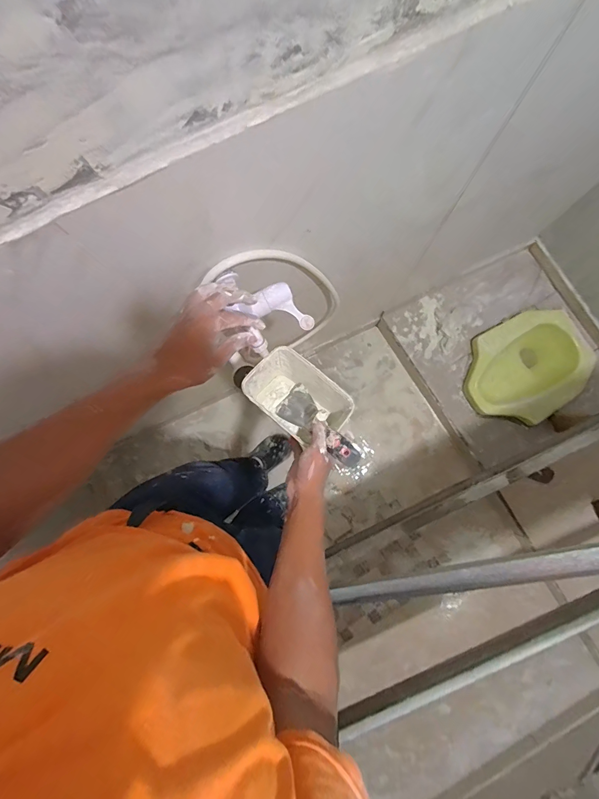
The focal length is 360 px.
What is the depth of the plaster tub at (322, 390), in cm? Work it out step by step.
Endpoints: (259, 361), (339, 431)
Real span ≈ 18.9 cm
Apparent span = √((339 - 259)² + (431 - 361)²) = 106 px
Depth = focal length · real span / apparent span = 360 · 18.9 / 106 = 64.2 cm
